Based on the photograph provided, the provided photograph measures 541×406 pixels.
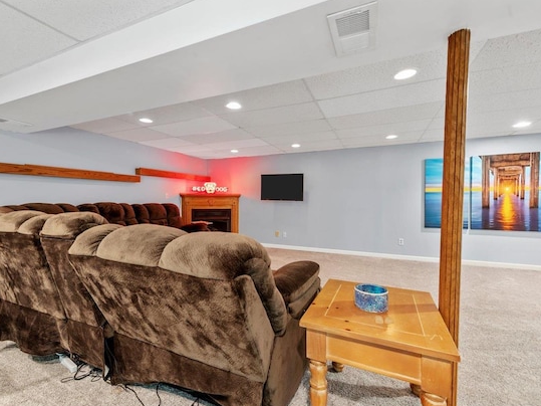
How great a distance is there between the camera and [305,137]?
157 inches

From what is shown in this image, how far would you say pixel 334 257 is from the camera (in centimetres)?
473

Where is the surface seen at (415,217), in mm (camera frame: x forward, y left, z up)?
(4560, -2675, -264)

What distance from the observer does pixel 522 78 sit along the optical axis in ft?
6.89

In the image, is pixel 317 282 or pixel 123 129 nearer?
pixel 317 282

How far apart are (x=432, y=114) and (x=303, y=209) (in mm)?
2986

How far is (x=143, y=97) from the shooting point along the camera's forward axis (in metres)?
2.05

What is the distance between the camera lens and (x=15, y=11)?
1330 mm

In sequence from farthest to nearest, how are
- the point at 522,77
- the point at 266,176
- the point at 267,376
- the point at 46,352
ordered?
1. the point at 266,176
2. the point at 522,77
3. the point at 46,352
4. the point at 267,376

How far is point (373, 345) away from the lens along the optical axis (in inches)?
39.8

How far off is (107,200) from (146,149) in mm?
1236

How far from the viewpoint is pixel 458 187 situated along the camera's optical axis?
3.83ft

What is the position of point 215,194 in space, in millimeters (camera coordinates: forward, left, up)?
(5625, 1313, 208)

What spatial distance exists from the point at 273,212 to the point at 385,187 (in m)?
2.42

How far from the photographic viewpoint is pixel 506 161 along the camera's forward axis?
4.01m

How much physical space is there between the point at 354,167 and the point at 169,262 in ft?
15.2

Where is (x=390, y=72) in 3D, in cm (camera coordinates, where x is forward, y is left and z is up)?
(198, -98, 106)

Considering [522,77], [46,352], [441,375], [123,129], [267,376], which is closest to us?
[441,375]

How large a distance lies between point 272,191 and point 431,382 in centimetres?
475

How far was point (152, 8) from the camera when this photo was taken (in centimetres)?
136

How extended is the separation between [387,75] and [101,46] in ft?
7.15

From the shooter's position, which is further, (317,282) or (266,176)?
(266,176)

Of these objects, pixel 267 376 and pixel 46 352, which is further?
pixel 46 352
